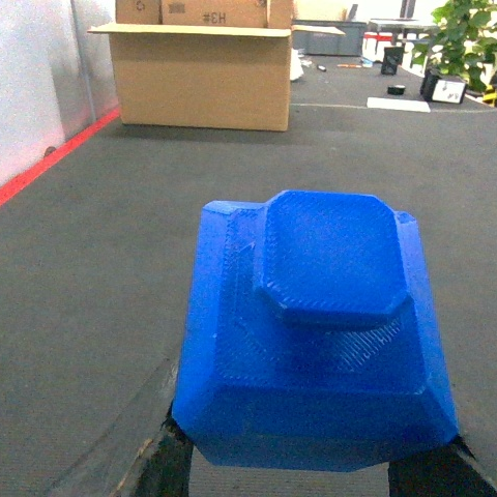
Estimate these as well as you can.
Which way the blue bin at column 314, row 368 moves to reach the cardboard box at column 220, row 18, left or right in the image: left.
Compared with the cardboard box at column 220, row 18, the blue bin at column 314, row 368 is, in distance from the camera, closer.
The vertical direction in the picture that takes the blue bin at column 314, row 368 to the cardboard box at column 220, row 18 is up.
